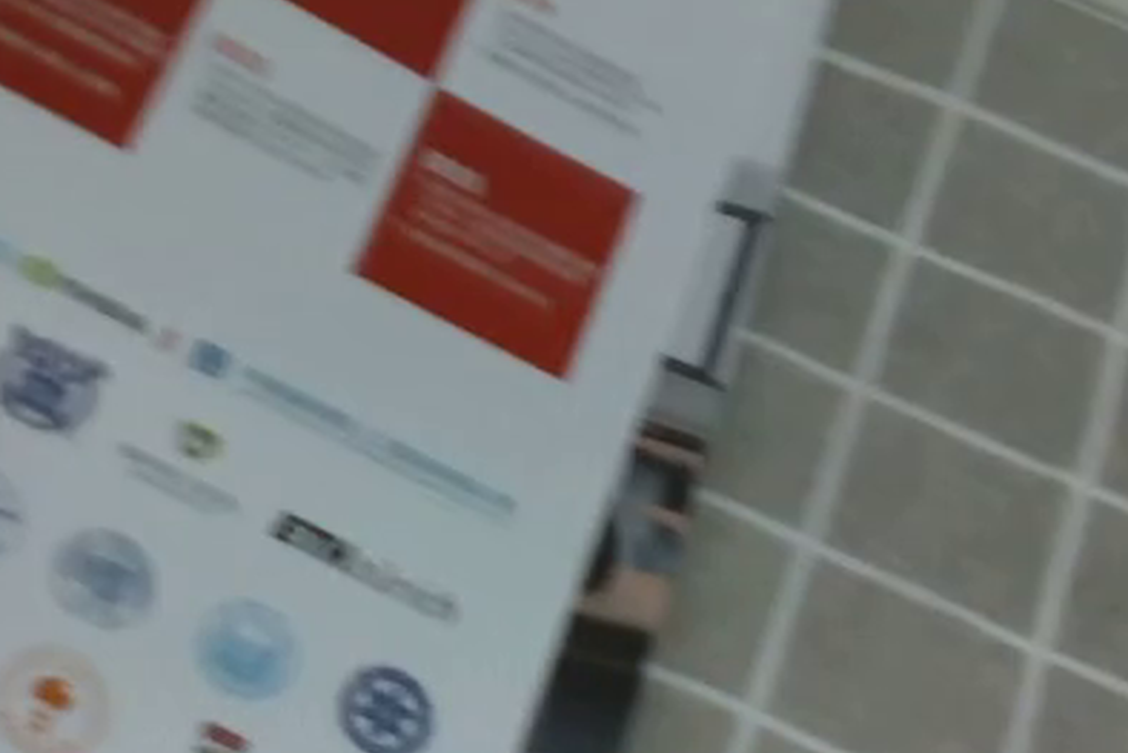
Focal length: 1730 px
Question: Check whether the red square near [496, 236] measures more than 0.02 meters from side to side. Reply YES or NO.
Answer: YES.

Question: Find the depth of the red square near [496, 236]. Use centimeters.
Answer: 35.6 centimeters.

